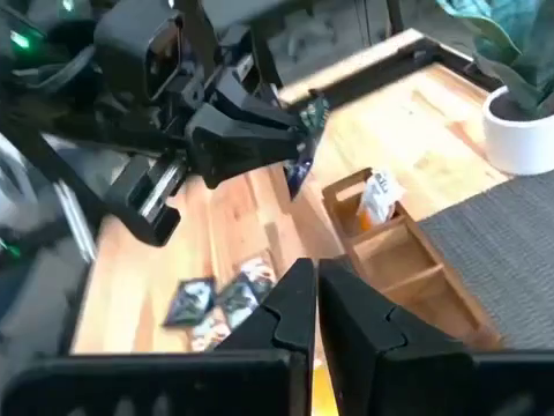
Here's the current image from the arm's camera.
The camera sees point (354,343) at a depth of 67 millimetres.
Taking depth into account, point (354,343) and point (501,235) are 402 millimetres apart.
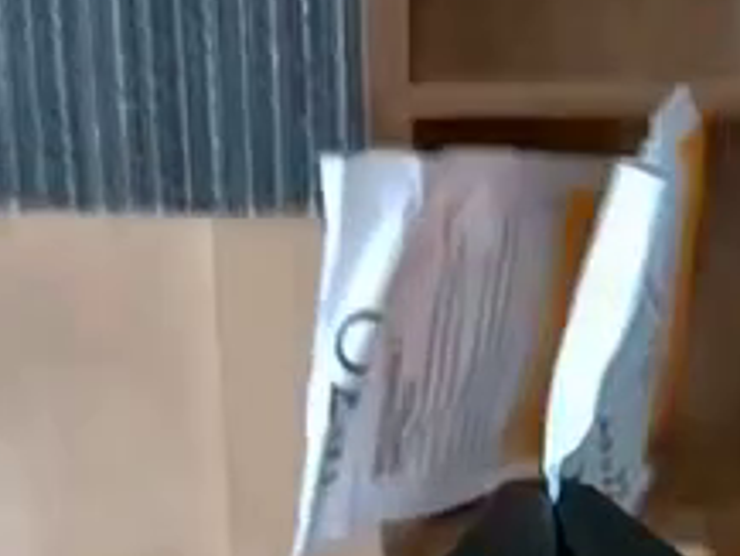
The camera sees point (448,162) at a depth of 168 millimetres.
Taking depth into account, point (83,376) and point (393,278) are 125 millimetres apart.
